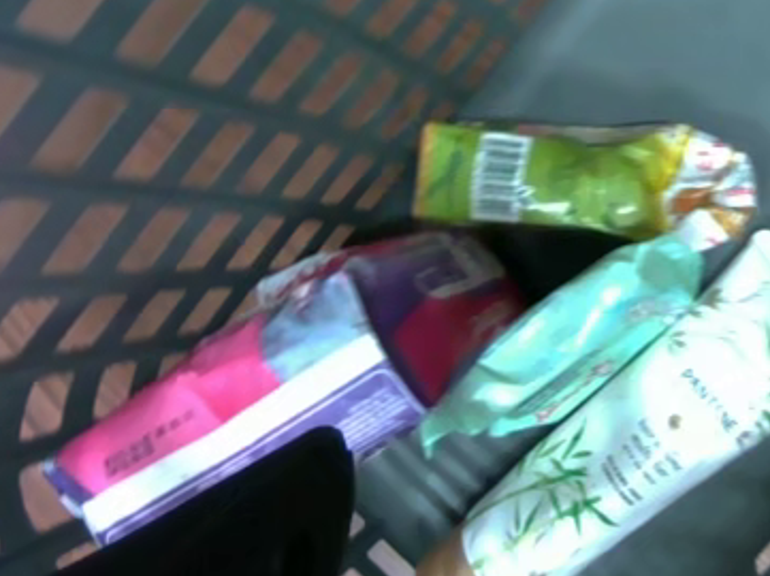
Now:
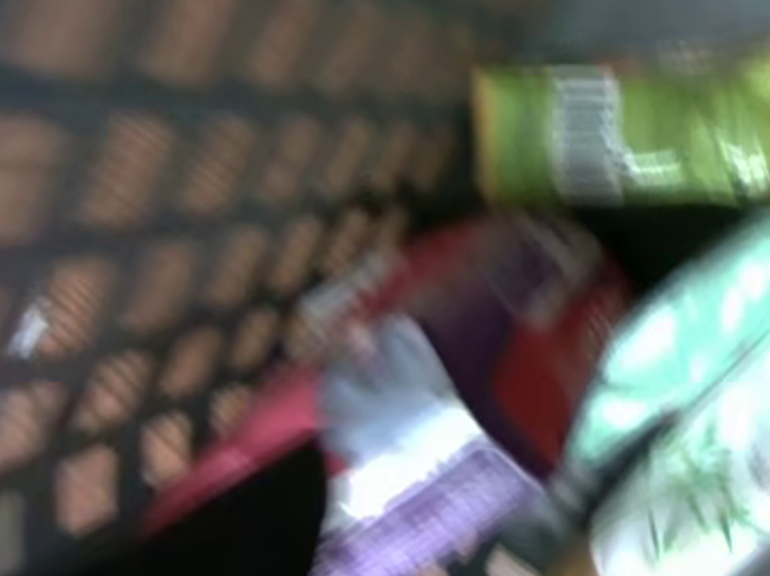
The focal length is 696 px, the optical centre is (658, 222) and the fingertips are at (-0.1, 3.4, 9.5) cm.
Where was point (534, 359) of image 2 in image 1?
[436, 326]
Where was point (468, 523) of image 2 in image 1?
[361, 434]
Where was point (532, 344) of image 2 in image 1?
[435, 313]
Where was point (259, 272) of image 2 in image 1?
[223, 252]
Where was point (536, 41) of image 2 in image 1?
[474, 106]
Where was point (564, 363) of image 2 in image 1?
[459, 338]
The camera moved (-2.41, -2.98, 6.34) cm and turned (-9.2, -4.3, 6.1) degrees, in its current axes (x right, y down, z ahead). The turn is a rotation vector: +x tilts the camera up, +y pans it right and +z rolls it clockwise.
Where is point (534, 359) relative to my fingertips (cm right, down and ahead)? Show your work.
In image 1: (436, 326)
Lens distortion: small
Without the rotation = (436, 326) rotated by (9.2, 4.3, -6.1) degrees = (501, 232)
Disparity in y = 232 - 359 = -127 px
Pixels from centre = 232 - 222 = 10 px
Depth = (focal length * move down - pixels from centre * move ahead) / disparity = (696 * (-2.98) - 10 * 6.34) / (-127) = (-2074.08 - 63.4) / (-127) = -2137.48 / (-127) = 16.8 cm
Right of the camera = (x - centre x) * depth / focal length = (534 - 658) * 16.8 / 696 = -3.0 cm
Down from the camera = (y - centre y) * depth / focal length = (359 - 222) * 16.8 / 696 = 3.3 cm
From the fingertips = (right, down, depth) - fingertips = (-3.0, 3.3, 16.8) - (-0.1, 3.4, 9.5) = (-2.9, -0.1, 7.3) cm
Between the fingers? no
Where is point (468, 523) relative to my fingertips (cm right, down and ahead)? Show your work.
In image 1: (361, 434)
Lens distortion: small
Without the rotation = (361, 434) rotated by (9.2, 4.3, -6.1) degrees = (447, 338)
Disparity in y = 338 - 523 = -185 px
Pixels from centre = 338 - 222 = 116 px
Depth = (focal length * move down - pixels from centre * move ahead) / disparity = (696 * (-2.98) - 116 * 6.34) / (-185) = (-2074.08 - 735.44) / (-185) = -2809.52 / (-185) = 15.2 cm
Right of the camera = (x - centre x) * depth / focal length = (468 - 658) * 15.2 / 696 = -4.1 cm
Down from the camera = (y - centre y) * depth / focal length = (523 - 222) * 15.2 / 696 = 6.6 cm
From the fingertips = (right, down, depth) - fingertips = (-4.1, 6.6, 15.2) - (-0.1, 3.4, 9.5) = (-4.0, 3.2, 5.7) cm
Between the fingers? no
